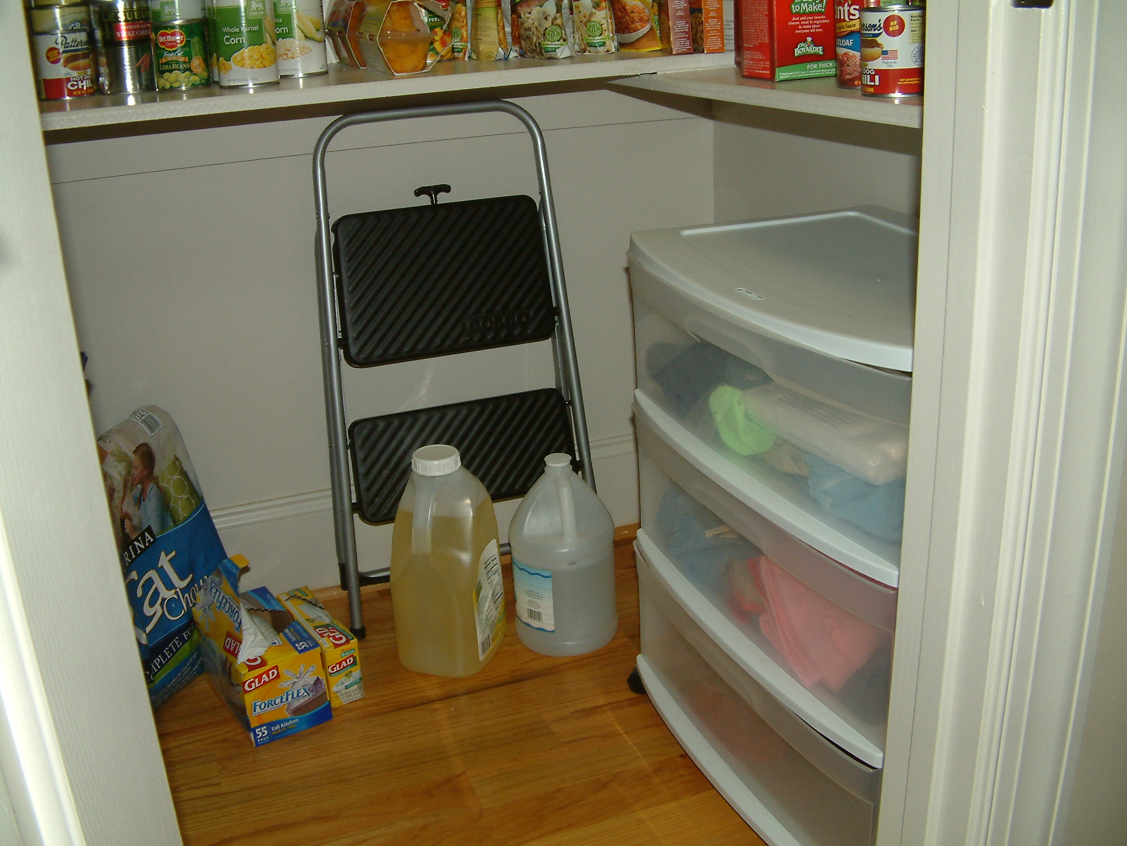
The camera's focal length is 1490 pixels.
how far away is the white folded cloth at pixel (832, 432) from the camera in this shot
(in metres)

It's 1.506 m away.

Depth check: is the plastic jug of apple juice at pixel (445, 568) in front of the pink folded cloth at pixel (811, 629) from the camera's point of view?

no

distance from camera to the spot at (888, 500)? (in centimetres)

Approximately 147.8 cm.

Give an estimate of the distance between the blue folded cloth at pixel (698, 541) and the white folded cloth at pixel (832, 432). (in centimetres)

33.0 cm

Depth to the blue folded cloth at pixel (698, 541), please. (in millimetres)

I'd say 1788 mm.

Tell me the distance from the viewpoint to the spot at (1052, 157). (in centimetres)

Roughly 125.8 cm.

